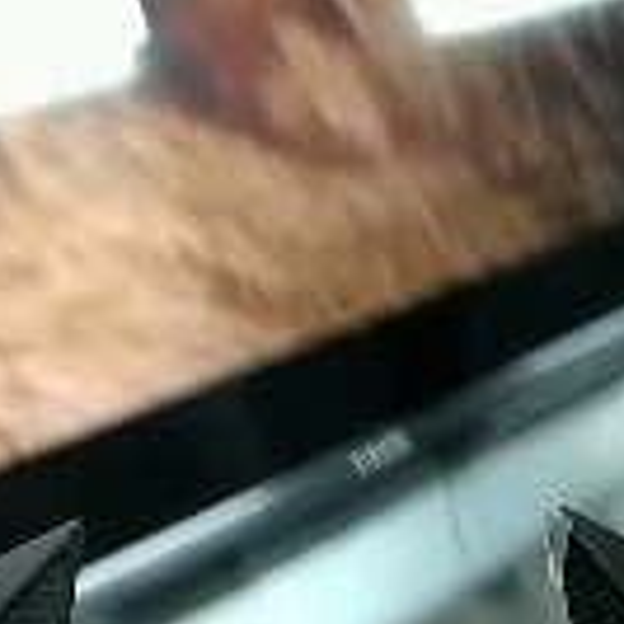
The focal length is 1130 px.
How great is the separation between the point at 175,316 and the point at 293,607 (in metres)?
0.110

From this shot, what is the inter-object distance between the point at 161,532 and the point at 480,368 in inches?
6.28

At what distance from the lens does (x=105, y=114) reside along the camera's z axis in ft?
1.226

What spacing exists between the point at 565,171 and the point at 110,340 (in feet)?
0.780

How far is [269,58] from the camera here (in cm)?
41.7

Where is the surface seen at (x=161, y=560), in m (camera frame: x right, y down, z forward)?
(-0.050, 0.083, 0.370)

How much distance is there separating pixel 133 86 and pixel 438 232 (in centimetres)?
14.2

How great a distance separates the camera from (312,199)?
42.3cm

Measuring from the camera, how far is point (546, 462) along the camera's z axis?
0.470 meters

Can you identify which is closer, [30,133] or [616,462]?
[30,133]

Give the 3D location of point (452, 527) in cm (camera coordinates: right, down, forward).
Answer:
(5.5, 8.4, 43.6)

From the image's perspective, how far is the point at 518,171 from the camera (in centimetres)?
49.1

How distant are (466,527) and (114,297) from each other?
0.169m

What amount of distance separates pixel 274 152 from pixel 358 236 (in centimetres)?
4.7

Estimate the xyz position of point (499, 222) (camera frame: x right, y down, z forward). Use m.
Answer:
(0.079, -0.038, 0.481)

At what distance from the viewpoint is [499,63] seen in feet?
1.614

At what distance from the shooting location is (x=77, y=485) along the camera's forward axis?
1.180 ft

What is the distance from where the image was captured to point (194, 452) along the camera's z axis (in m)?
0.385

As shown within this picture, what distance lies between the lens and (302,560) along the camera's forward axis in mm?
398
